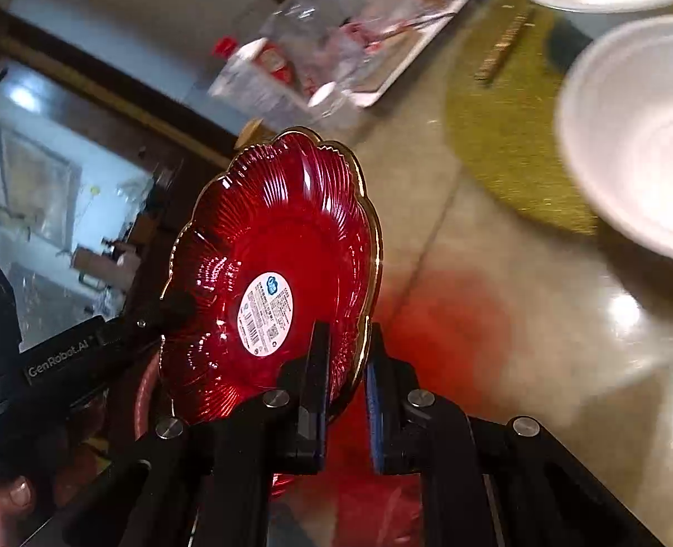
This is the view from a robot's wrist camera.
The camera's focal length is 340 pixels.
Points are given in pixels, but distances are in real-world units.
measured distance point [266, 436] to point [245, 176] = 6.0 inches
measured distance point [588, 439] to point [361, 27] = 21.7 inches
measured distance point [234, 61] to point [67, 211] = 122.4 inches
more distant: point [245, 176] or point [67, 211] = point [67, 211]
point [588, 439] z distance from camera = 4.8 inches
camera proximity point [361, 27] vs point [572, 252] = point [572, 252]
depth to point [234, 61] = 11.9 inches
